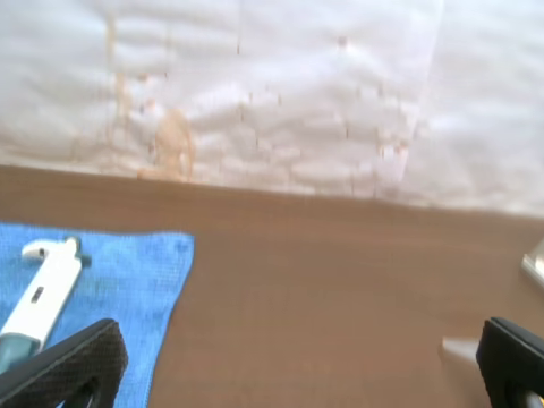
What depth does the camera see the cloth @ column 142, row 282 at (millimeters)? Roughly 383 mm from the viewpoint.
am i right that the surface at column 71, row 248 is further from camera than the surface at column 3, row 28
(Y/N) N
Need the farther of the surface at column 201, row 355 and the surface at column 359, row 226 from the camera. Probably the surface at column 359, row 226.
